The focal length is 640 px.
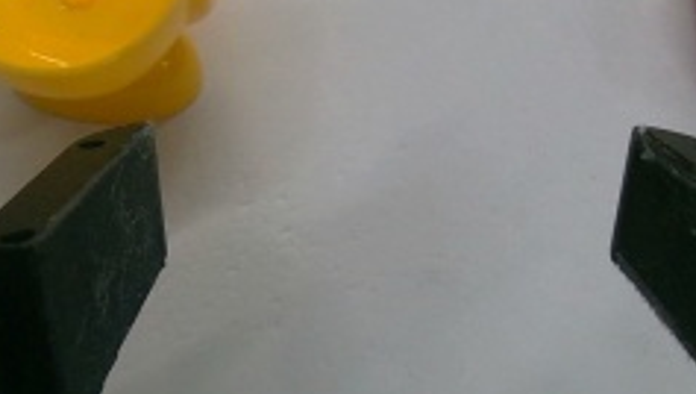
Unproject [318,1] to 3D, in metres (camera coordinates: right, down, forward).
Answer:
(-0.009, -0.061, 0.198)

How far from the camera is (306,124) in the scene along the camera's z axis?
17.7 cm

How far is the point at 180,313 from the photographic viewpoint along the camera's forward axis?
0.149 m

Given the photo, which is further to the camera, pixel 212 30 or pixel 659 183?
pixel 212 30

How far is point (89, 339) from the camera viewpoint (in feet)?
0.272

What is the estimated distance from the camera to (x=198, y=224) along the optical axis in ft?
0.522

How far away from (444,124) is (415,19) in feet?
0.131

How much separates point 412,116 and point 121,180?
4.21 inches

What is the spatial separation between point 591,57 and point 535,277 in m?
0.082

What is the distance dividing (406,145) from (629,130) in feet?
0.235

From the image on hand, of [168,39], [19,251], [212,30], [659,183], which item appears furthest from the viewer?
[212,30]

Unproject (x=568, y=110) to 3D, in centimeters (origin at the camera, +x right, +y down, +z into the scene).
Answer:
(6.7, -2.7, 19.4)

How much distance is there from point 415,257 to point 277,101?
0.191 ft

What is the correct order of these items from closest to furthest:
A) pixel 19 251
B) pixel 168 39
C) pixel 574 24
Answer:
pixel 19 251 < pixel 168 39 < pixel 574 24

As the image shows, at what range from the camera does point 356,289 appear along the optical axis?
0.158 meters

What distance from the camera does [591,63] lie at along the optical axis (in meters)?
0.204

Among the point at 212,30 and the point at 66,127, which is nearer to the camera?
the point at 66,127

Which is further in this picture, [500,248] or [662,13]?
[662,13]

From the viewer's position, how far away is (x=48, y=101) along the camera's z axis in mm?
159

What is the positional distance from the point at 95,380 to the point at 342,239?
0.086m

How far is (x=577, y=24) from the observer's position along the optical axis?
211 millimetres

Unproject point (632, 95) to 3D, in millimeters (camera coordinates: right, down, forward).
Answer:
(90, -32, 200)

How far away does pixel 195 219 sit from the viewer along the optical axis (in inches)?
6.29
